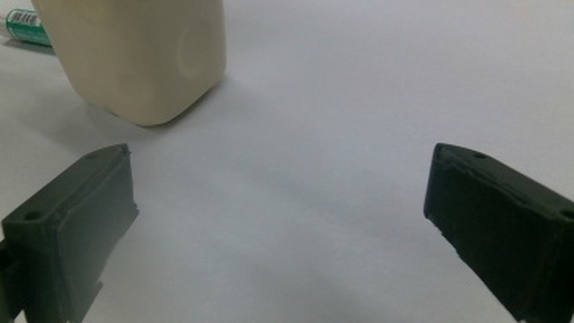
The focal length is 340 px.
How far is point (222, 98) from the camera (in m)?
0.218
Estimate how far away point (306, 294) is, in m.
0.130
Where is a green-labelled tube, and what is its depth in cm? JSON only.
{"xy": [22, 25], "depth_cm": 26.0}
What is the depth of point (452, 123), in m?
0.195
